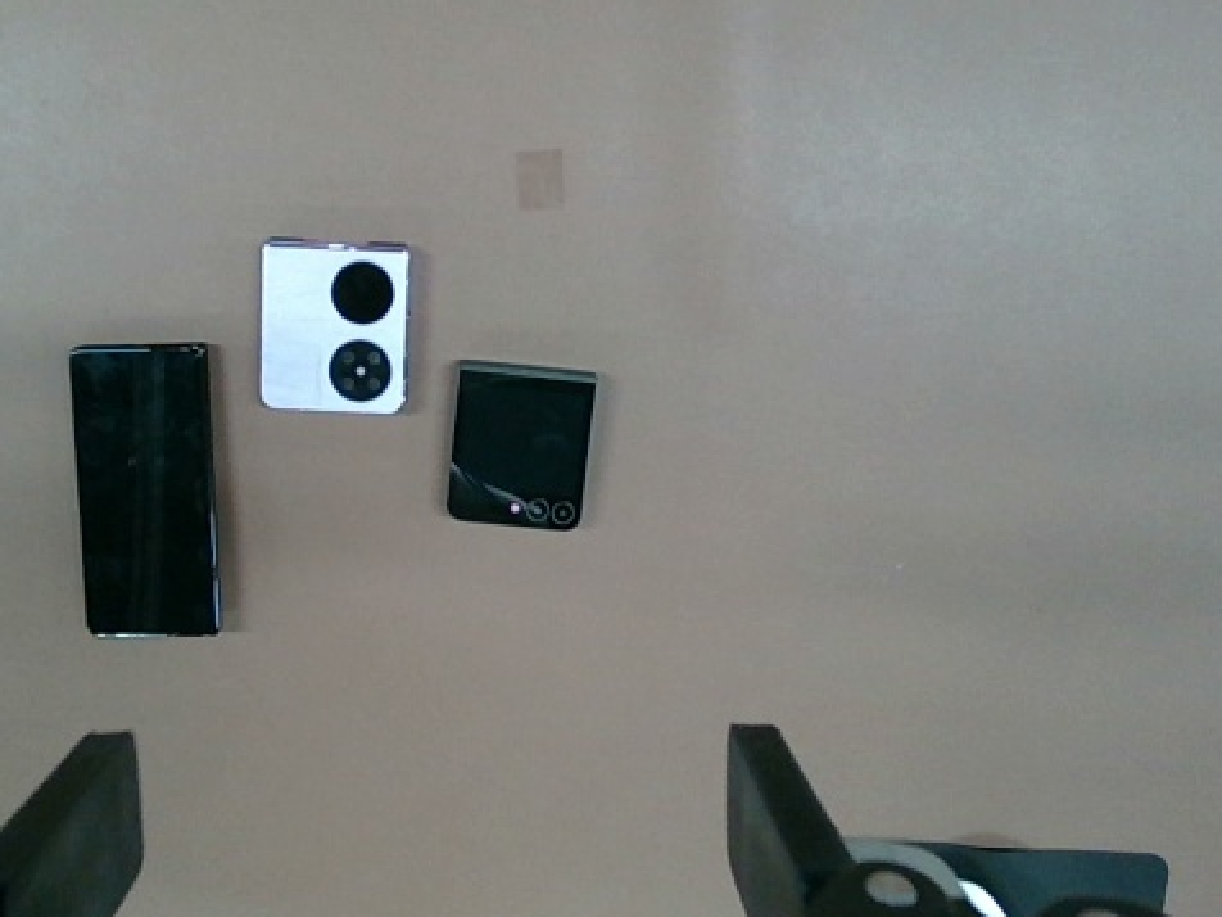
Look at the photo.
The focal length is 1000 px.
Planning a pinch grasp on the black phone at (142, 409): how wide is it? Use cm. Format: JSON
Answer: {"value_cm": 7.2}
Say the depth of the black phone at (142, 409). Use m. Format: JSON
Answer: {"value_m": 0.518}
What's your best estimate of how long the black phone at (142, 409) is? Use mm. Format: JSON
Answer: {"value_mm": 157}
